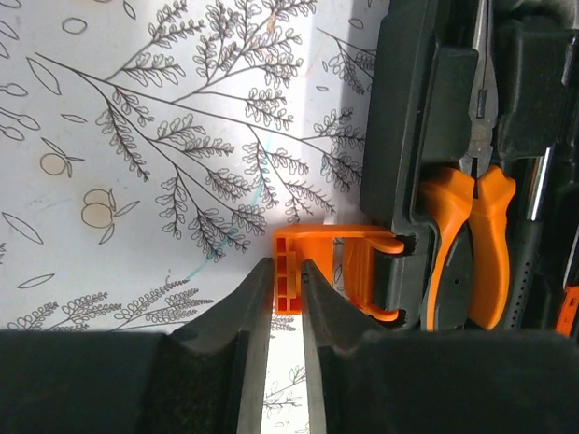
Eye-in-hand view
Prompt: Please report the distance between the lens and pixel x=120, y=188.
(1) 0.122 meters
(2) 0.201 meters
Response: (1)

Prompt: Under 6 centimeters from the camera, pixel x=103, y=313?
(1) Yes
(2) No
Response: (2)

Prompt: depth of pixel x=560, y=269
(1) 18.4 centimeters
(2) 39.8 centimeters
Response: (1)

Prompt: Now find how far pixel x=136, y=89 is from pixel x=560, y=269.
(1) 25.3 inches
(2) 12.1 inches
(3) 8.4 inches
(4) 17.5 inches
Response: (3)

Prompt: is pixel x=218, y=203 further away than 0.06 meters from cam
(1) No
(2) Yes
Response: (2)

